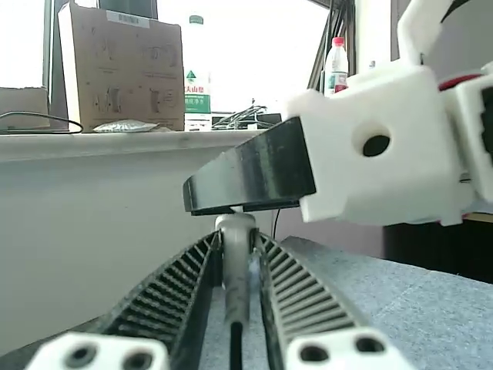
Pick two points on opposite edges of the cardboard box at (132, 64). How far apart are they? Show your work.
Real size ≈ 19.1 cm
Opposite edges: (63, 66), (182, 64)
Apparent size = √((182 - 63)² + (66 - 64)²) = 119 px
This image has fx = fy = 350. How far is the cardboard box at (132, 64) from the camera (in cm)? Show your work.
Depth = focal length · real size / apparent size = 350 · 19.1 / 119 = 56.2 cm
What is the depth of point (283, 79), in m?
1.121
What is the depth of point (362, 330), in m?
0.078
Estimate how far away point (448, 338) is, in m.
0.488
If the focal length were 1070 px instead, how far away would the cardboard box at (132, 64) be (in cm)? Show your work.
Depth = focal length · real size / apparent size = 1070 · 19.1 / 119 = 171.7 cm
